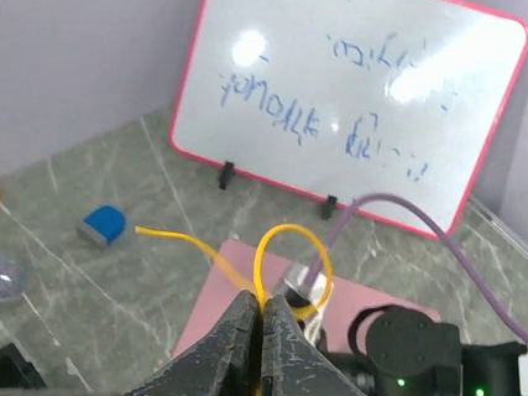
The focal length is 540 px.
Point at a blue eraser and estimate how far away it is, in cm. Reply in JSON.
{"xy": [103, 225], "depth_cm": 67.6}
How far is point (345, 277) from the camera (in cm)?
72.7
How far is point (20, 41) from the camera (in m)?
0.602
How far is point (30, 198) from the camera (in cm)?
70.2
